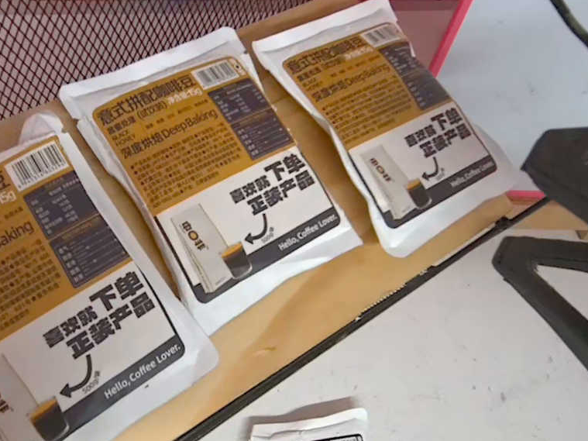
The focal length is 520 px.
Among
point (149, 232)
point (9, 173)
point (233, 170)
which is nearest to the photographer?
point (9, 173)

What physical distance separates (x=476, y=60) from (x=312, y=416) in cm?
25.6

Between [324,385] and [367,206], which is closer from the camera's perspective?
[367,206]

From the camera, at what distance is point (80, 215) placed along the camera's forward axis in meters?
0.187

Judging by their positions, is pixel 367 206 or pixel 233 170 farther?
pixel 367 206

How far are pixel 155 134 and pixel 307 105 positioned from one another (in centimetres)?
8.2

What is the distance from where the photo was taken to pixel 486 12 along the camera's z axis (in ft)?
1.261

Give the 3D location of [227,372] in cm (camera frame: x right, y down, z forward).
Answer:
(-2.7, 5.8, 20.6)

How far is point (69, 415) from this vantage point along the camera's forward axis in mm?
165

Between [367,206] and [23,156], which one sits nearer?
[23,156]

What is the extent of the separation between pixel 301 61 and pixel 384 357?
0.813ft

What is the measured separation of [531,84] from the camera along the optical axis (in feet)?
1.422

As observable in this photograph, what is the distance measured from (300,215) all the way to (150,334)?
0.085 m

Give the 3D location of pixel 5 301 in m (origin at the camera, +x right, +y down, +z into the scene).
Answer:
(-0.102, 0.026, 0.164)

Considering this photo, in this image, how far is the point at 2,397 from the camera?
156mm

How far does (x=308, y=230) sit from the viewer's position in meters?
0.237

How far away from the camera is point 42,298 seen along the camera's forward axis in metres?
0.170

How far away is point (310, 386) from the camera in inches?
15.83

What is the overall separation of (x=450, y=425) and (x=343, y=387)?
92 mm

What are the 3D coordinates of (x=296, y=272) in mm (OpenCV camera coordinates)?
(-1, 22, 231)

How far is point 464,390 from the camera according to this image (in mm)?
458

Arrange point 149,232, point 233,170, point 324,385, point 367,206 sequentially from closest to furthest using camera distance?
point 149,232
point 233,170
point 367,206
point 324,385

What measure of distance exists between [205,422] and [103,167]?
4.15 inches
